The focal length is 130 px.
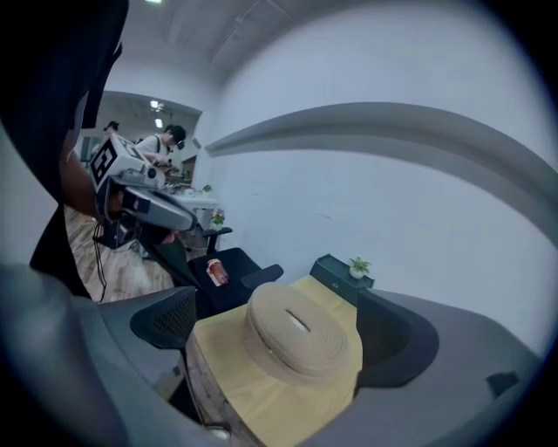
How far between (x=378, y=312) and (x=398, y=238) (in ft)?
1.745

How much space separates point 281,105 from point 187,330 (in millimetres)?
986

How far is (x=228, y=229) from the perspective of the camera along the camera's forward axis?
1020 millimetres

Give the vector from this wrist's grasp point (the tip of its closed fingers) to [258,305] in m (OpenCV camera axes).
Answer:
(-0.031, 0.100, 0.122)

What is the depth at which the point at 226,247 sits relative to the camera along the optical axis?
146.0cm

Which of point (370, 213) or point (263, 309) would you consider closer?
point (263, 309)

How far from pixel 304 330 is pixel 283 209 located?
0.708 metres

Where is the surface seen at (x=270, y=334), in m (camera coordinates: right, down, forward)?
(-0.013, 0.179, 0.179)

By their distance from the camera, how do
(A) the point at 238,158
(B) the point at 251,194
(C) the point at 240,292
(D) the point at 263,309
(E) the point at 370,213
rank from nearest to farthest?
(D) the point at 263,309, (E) the point at 370,213, (C) the point at 240,292, (B) the point at 251,194, (A) the point at 238,158

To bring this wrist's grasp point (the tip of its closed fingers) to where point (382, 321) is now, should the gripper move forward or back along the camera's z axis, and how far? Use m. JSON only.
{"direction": "back", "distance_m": 0.041}

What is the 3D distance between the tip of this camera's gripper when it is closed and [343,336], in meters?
0.230

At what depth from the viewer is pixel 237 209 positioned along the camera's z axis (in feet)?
4.179

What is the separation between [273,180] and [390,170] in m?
0.704

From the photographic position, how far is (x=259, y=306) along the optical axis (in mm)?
226

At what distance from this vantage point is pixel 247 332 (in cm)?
21.9

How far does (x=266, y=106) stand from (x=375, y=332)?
1.125 m

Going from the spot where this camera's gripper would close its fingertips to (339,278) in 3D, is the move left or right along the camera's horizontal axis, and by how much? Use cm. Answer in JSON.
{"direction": "right", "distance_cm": 23.9}

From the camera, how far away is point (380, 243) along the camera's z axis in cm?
46.9

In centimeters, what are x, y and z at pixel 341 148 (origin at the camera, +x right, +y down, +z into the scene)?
(31.6, -38.4, 57.7)

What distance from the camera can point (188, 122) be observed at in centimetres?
285.2

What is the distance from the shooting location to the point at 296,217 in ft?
2.556

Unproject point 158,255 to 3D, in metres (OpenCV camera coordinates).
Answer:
(-0.331, 0.083, 0.284)

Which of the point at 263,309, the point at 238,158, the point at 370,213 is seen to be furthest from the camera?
the point at 238,158

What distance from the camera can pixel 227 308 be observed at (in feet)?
1.940

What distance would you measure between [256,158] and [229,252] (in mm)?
828

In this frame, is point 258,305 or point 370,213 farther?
point 370,213

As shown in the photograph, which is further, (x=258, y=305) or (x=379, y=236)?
(x=379, y=236)
